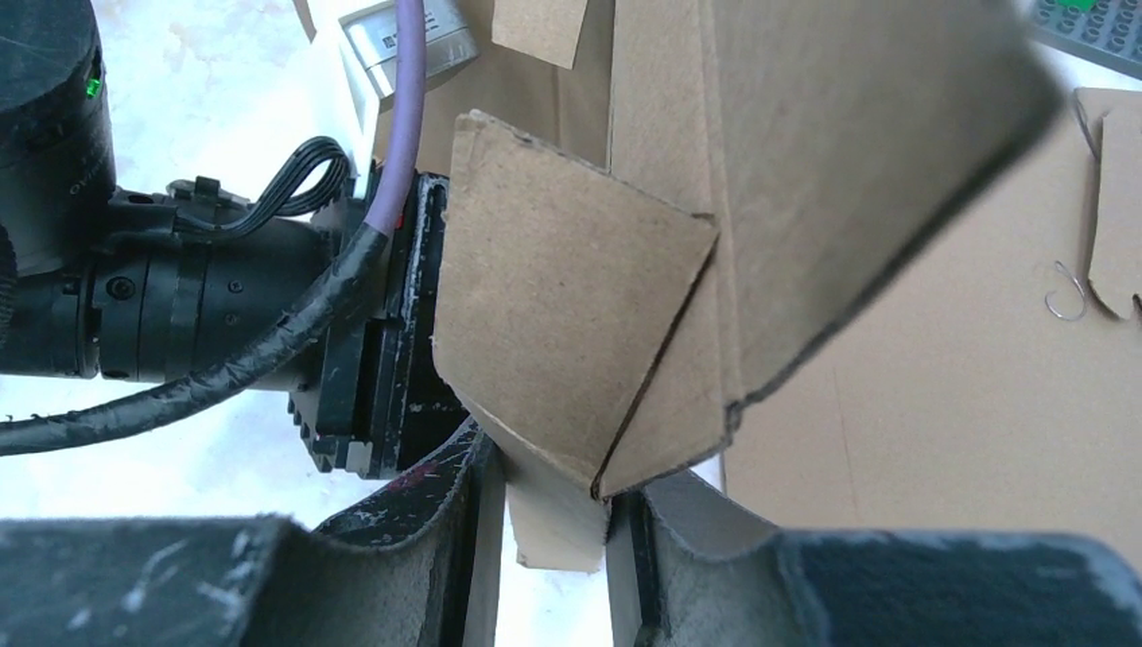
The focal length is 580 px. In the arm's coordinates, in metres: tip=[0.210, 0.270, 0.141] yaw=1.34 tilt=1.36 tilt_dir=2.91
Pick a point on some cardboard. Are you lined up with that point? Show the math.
Cardboard: pixel (1115, 262)
Where the gripper would land if lowered vertically: (555, 407)
Offset right in the image ≈ 0.300 m
Offset up in the image ≈ 0.125 m
Image right, in the arm's axes = (cos(yaw), sin(yaw)) = (cos(1.34), sin(1.34)) = (0.229, 0.973)
Image up, in the arm's axes = (-sin(yaw), cos(yaw)) = (-0.973, 0.229)
Move = offset right × image right + offset up × image up = 0.300 × (0.229, 0.973) + 0.125 × (-0.973, 0.229) = (-0.053, 0.321) m
Goal = tip + move = (0.210, 0.270) + (-0.053, 0.321) = (0.157, 0.591) m
Length of the move = √((-0.053)² + 0.321²) = 0.325 m
Lined up (within 0.02 m)? 0.325 ≥ 0.02, so no
